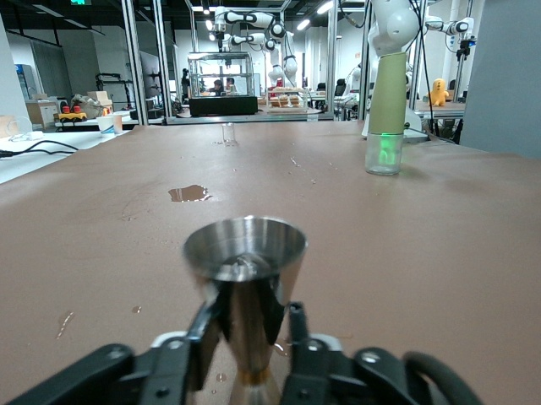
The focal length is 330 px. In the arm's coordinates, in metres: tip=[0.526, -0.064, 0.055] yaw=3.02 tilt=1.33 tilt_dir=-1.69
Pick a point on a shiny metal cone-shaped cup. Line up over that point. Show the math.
Shiny metal cone-shaped cup: pixel (245, 261)
Going straight down, the gripper lands at: (252, 329)
Error right in the picture: about 0.001 m
Error up in the picture: about -0.014 m (as if seen from straight overhead; perspective puts the point's pixel above the landing spot)
Picture right, in the arm's axes = (cos(yaw), sin(yaw)) = (cos(3.02), sin(3.02)) = (-0.993, 0.121)
Picture up, in the arm's axes = (-sin(yaw), cos(yaw)) = (-0.121, -0.993)
Move = error right * picture right + error up * picture up = 0.001 * (-0.993, 0.121) + (-0.014) * (-0.121, -0.993) = (0.001, 0.014) m
New position = tip + move = (0.526, -0.064) + (0.001, 0.014) = (0.527, -0.050) m
Distance to move = sqrt(0.001^2 + 0.014^2) = 0.014 m
Lined up to begin with (within 0.02 m)? 0.014 < 0.02, so yes
